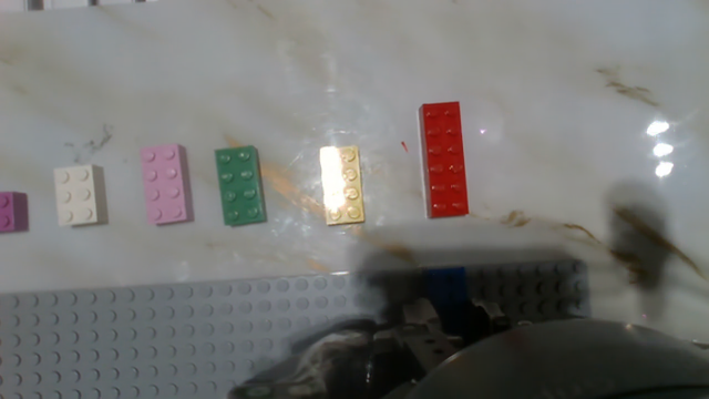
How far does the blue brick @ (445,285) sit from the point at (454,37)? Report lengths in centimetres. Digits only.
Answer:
10.9
